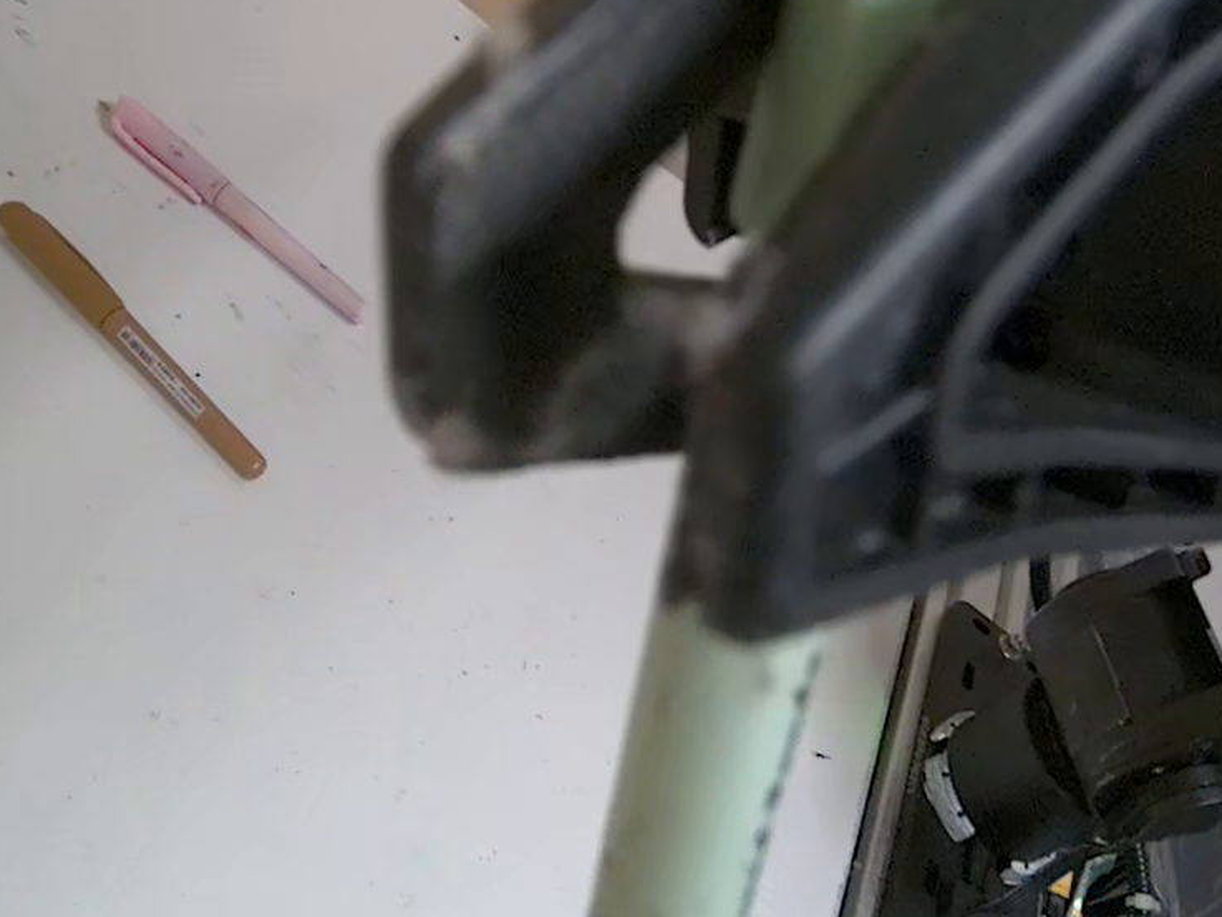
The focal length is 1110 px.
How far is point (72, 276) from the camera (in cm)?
42.6
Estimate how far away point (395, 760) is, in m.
0.392
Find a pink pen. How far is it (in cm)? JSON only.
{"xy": [236, 209], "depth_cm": 48.6}
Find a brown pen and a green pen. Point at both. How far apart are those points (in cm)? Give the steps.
Brown pen: pixel (131, 339), depth ≈ 42.4 cm
Green pen: pixel (665, 838), depth ≈ 7.0 cm
Difference across the image ≈ 19.4 cm
Depth difference = 42.4 − 7.0 = 35.4 cm
Straight-line distance = √(difference across the image² + depth difference²) = √(19.4² + 35.4²) = 40.4 cm
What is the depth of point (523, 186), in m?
0.055
